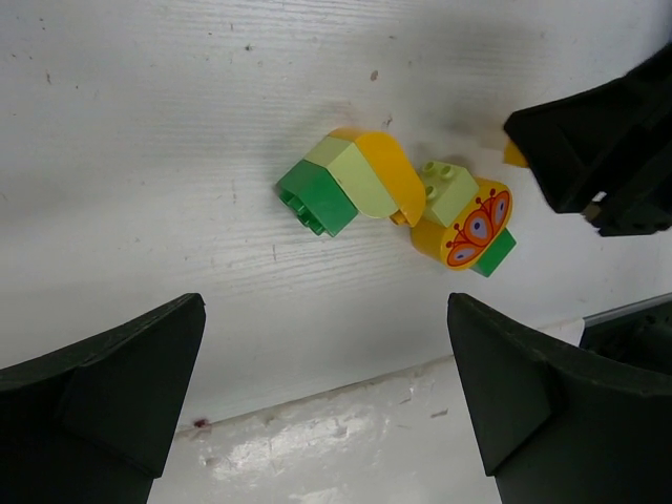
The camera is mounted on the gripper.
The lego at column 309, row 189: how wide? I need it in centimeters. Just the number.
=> 2.7
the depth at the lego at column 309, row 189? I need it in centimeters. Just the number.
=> 20.0
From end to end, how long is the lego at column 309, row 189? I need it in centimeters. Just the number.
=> 4.2
